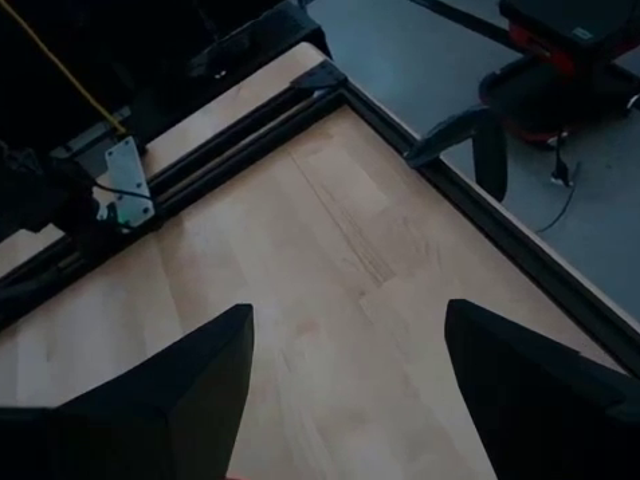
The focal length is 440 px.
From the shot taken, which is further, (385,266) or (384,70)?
(384,70)

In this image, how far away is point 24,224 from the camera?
1.472 feet

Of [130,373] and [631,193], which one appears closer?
[130,373]

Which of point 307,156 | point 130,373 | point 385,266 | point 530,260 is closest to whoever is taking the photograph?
point 130,373

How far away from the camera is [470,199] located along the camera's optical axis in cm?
40.8

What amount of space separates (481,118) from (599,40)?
3.080 ft

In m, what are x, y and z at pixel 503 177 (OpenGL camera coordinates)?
(0.203, 0.069, -0.485)

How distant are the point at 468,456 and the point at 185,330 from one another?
29.0 cm

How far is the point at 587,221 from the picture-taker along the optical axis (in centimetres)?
121.7

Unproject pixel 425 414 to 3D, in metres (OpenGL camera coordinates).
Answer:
(0.080, -0.133, -0.330)

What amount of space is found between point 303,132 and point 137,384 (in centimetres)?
51.9

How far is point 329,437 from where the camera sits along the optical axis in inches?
13.57

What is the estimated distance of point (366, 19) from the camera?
6.854 ft

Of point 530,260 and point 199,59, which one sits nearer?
point 530,260

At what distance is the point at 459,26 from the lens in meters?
1.821

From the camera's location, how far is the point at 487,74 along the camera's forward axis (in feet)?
5.300

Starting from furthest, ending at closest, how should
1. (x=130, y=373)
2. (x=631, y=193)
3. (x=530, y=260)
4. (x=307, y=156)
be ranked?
(x=631, y=193), (x=307, y=156), (x=530, y=260), (x=130, y=373)

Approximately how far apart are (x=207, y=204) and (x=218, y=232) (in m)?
0.054

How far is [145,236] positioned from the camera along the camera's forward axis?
21.76 inches

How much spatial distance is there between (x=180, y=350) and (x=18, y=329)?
0.600 metres

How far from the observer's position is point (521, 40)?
4.314 ft

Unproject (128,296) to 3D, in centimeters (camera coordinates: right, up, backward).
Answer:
(-22.7, -6.7, -50.6)

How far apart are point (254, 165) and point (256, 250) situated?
0.133 metres
